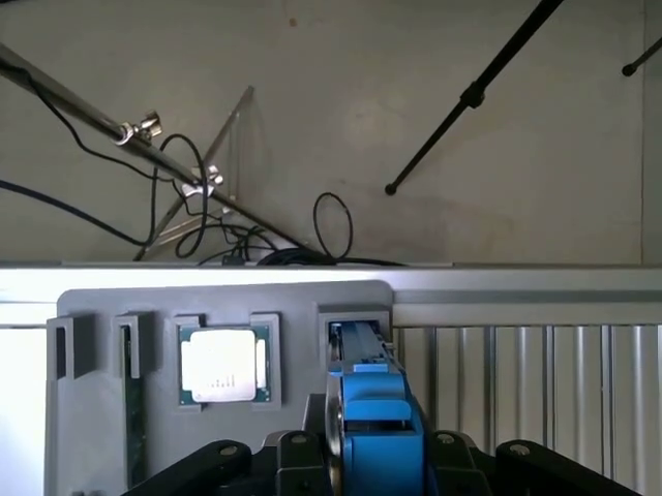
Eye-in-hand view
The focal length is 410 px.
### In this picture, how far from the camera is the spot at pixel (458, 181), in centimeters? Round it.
Approximately 113 centimeters.

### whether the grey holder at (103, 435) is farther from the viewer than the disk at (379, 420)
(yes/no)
Yes.

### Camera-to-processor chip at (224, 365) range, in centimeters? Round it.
Approximately 24 centimeters.

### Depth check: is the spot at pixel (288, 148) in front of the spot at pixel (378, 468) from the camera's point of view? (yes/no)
No.

